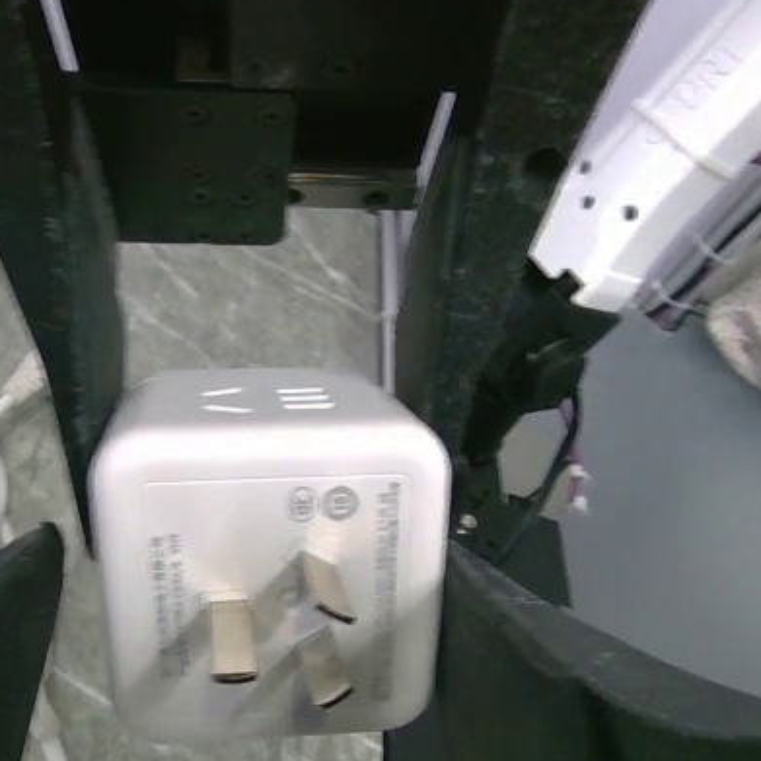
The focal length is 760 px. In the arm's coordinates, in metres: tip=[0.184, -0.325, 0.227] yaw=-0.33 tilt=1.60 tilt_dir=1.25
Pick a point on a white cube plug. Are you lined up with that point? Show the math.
White cube plug: at (269, 503)
Where the gripper would land, going straight down: (239, 550)
Gap right in the image: about -0.003 m
Gap up in the image: about -0.013 m, after correcting for the viewing angle (in raw pixels, the point is above the landing spot)
Image right, in the arm's axes = (cos(yaw), sin(yaw)) = (cos(-0.33), sin(-0.33)) = (0.946, -0.324)
Image up, in the arm's axes = (-sin(yaw), cos(yaw)) = (0.324, 0.946)
Move = gap right * image right + gap up * image up = -0.003 * (0.946, -0.324) + (-0.013) * (0.324, 0.946) = (-0.007, -0.011) m
Goal = tip + move = (0.184, -0.325) + (-0.007, -0.011) = (0.177, -0.336) m
Length of the move = sqrt((-0.007)^2 + (-0.011)^2) = 0.013 m
Lined up (within 0.02 m)? 0.013 < 0.02, so yes
